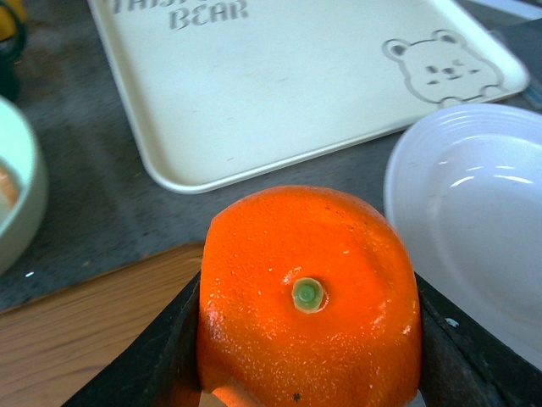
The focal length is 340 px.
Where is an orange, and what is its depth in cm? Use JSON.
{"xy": [347, 352], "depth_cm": 7.4}
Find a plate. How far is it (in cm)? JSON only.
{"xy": [463, 181], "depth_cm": 25.7}
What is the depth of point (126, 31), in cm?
31.2
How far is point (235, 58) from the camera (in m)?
0.30
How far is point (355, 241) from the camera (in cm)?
8.2
